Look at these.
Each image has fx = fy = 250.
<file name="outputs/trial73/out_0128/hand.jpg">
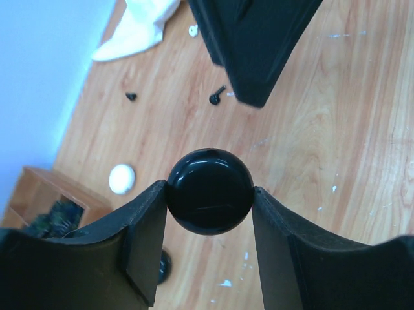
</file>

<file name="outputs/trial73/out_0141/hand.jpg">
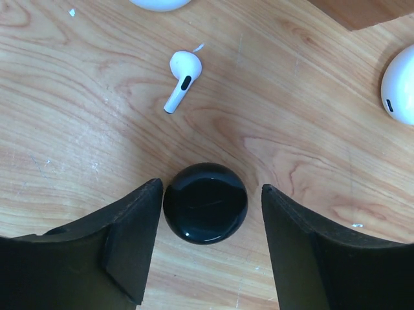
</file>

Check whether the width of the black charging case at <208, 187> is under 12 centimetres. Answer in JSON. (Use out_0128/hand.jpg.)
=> {"result": true}
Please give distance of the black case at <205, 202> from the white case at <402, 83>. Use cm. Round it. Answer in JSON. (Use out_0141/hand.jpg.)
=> {"result_cm": 13}
